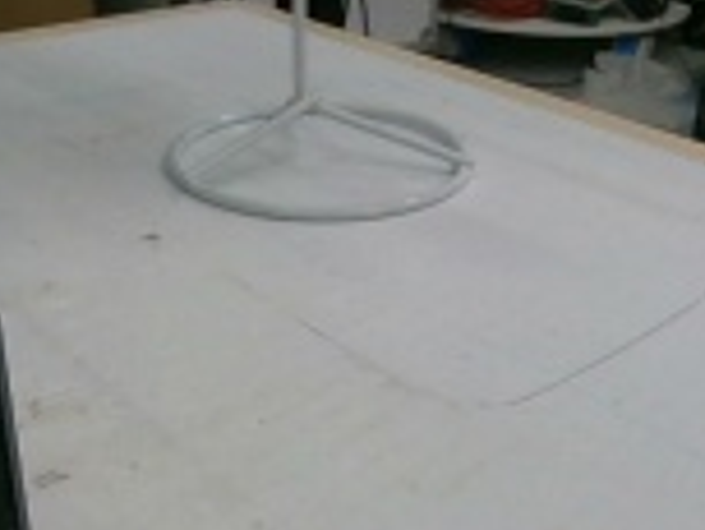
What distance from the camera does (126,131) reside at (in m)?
0.50

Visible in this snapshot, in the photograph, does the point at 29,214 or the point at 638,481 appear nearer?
the point at 638,481

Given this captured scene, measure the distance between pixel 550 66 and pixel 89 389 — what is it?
279.4 cm

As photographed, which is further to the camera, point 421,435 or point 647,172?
point 647,172

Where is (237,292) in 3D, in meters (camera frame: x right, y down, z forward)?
(-0.040, 0.010, 0.350)

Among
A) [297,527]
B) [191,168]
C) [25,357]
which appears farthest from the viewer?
[191,168]

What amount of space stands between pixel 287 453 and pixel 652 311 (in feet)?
0.48

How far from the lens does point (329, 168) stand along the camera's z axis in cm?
45.5

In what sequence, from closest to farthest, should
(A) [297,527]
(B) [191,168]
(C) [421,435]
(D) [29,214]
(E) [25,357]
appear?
1. (A) [297,527]
2. (C) [421,435]
3. (E) [25,357]
4. (D) [29,214]
5. (B) [191,168]

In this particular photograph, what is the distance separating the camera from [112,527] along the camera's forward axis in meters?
0.24

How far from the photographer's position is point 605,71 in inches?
109.84

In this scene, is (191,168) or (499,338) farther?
(191,168)

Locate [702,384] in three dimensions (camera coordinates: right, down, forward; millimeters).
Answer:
(107, 37, 301)

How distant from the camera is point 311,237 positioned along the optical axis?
39.2 centimetres

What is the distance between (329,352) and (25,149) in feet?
0.75

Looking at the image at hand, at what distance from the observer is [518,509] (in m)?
0.25

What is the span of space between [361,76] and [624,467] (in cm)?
37.1

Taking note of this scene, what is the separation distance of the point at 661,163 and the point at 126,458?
1.002ft

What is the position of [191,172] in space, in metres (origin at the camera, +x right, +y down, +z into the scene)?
(-0.070, -0.040, 0.441)

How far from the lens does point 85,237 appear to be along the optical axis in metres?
0.39

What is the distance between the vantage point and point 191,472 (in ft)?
0.86

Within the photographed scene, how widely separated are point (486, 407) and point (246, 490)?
0.08 meters

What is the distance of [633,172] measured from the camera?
457 millimetres
